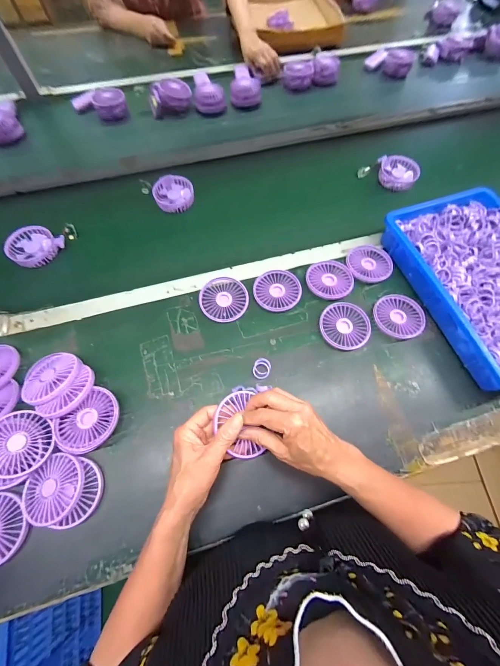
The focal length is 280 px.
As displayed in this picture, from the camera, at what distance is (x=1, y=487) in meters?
0.370

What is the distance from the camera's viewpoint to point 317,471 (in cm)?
32.6

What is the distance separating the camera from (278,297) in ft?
1.675

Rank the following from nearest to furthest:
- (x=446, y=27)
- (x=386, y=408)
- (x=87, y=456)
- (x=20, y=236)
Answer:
1. (x=87, y=456)
2. (x=386, y=408)
3. (x=20, y=236)
4. (x=446, y=27)

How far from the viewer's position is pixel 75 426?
39.5 cm

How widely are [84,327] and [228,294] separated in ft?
0.861

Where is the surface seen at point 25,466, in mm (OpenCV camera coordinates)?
(-307, 183, 377)

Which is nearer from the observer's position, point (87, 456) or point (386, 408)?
point (87, 456)

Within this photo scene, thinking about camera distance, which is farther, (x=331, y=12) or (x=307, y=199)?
(x=331, y=12)

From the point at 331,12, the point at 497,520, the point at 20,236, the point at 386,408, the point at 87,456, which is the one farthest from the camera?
the point at 331,12

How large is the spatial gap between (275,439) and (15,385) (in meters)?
0.411

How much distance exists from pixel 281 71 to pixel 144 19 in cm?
49.2

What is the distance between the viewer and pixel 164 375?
461 millimetres

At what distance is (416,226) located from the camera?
1.720ft

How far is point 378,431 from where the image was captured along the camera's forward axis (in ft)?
1.426

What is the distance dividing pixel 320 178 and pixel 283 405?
0.731 meters

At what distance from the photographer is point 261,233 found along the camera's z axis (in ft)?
2.936

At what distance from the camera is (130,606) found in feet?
0.901

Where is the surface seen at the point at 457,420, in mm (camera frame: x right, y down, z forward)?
(334, 141, 442)

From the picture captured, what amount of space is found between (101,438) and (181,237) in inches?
25.63

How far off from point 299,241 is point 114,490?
0.799 metres

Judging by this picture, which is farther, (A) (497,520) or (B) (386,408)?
(A) (497,520)

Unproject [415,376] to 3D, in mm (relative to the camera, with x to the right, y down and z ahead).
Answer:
(281, 74, 467)
